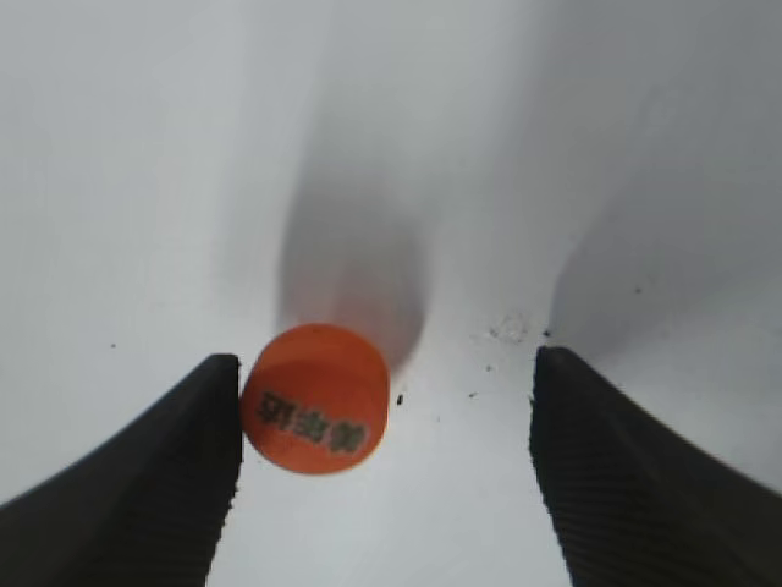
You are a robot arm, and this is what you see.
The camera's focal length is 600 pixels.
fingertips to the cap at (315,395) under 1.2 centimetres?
No

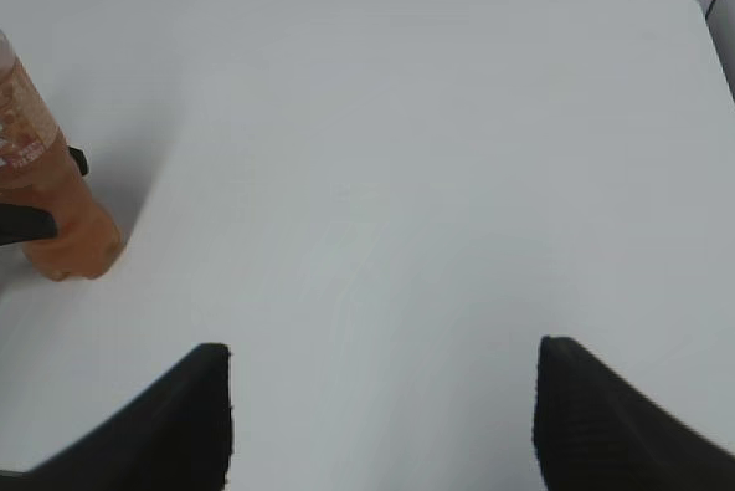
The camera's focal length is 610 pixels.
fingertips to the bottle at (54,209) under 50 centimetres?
Yes

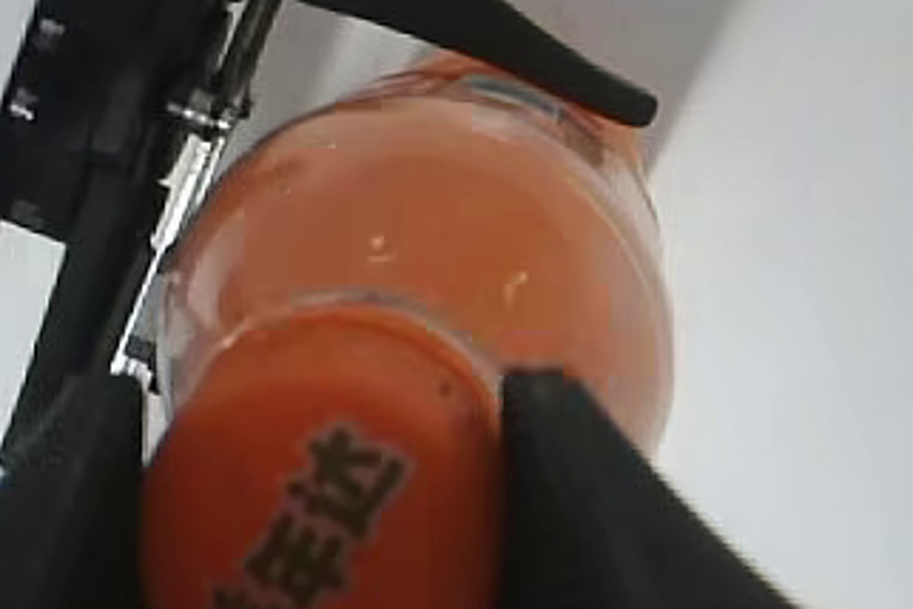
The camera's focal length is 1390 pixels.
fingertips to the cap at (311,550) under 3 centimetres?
Yes

